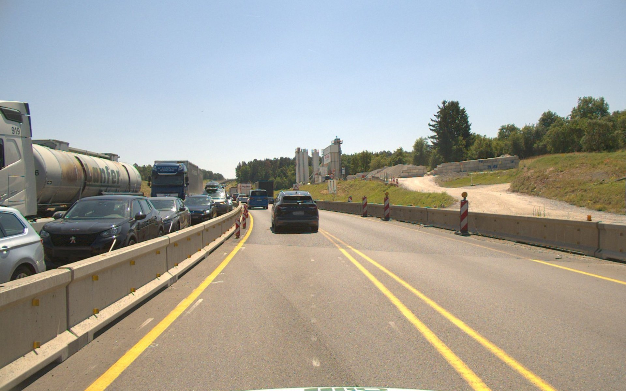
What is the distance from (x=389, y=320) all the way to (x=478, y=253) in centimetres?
732

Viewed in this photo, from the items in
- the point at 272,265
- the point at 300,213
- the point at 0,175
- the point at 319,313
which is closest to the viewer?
the point at 319,313

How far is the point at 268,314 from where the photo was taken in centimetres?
687

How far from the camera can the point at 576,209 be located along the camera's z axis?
36423 mm

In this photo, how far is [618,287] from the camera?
8416 millimetres

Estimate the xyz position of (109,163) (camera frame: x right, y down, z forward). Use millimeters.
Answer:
(-8770, -1154, 22091)

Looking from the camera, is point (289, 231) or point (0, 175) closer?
point (0, 175)

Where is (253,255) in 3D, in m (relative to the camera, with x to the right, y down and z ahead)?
(-1.63, 1.53, 13.26)

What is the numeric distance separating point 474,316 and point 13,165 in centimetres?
1174

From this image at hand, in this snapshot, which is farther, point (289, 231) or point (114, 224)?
point (289, 231)

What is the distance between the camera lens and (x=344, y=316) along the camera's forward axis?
22.0ft

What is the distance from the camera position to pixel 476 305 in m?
7.25

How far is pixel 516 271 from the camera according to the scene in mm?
10139

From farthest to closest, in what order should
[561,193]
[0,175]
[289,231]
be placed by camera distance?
1. [561,193]
2. [289,231]
3. [0,175]

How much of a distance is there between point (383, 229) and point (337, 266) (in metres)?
10.6

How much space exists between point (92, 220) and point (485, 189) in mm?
51650

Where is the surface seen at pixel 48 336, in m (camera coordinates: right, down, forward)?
(-2.42, 1.23, 4.72)

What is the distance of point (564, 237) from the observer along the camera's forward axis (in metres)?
13.8

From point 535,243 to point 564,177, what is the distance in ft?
112

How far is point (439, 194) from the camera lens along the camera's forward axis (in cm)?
5369

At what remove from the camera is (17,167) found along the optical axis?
13.4 m

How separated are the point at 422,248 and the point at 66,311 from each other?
10.9m
